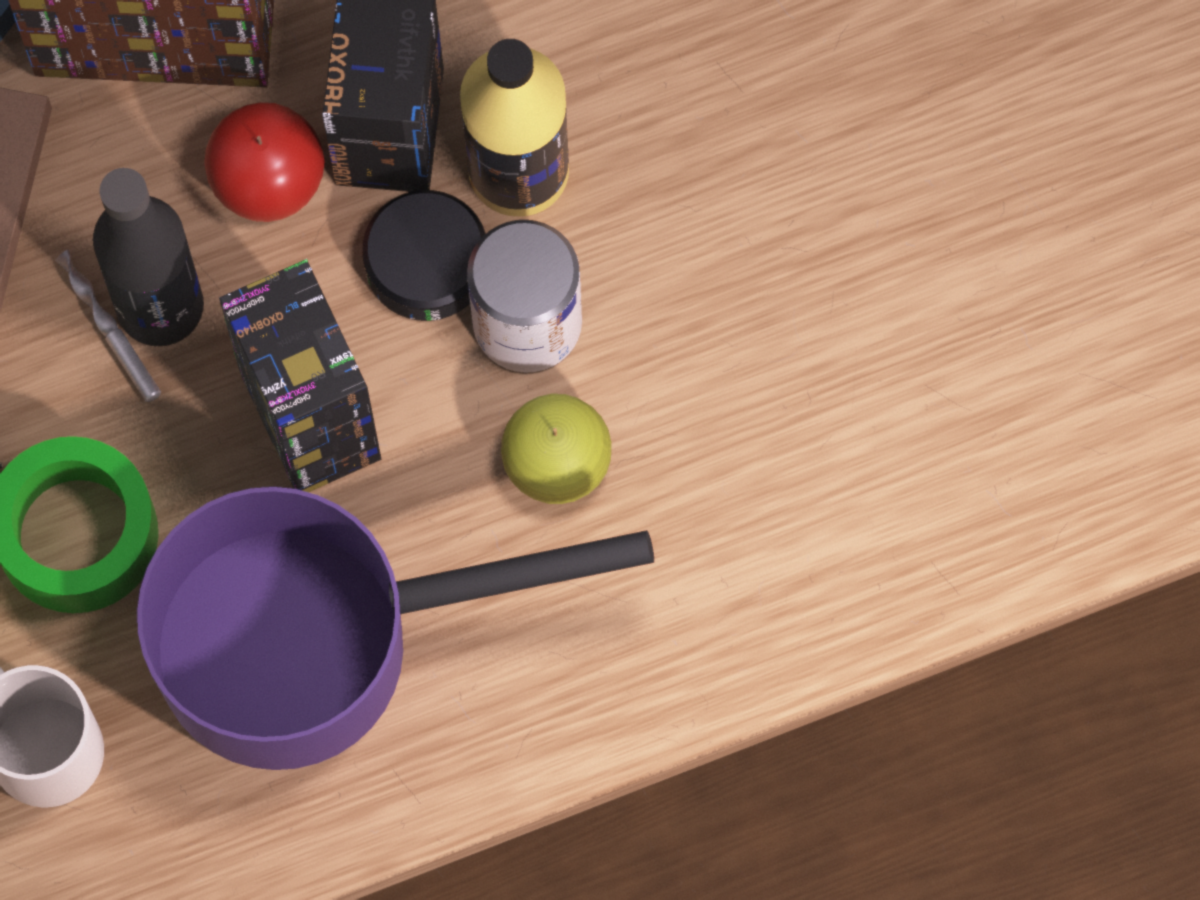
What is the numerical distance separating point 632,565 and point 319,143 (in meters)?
0.386

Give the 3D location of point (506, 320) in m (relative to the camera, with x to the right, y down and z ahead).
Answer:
(-0.061, -0.085, 3.065)

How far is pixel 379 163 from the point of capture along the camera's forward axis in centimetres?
315.5

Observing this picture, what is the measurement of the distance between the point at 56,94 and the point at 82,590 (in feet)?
1.219

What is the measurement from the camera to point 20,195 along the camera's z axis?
3182 millimetres

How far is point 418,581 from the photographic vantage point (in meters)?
3.028

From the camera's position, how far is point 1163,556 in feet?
10.257

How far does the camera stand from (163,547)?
3.037 m

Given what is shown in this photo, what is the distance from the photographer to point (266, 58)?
321.2 cm

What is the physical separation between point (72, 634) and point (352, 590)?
0.189m

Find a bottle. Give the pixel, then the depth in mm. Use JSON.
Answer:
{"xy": [515, 129], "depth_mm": 3054}

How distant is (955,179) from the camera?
3.204 m

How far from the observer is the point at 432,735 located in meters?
3.097

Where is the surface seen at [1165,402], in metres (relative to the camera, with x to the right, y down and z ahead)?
(0.382, -0.032, 3.157)

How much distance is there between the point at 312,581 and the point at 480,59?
0.366 meters
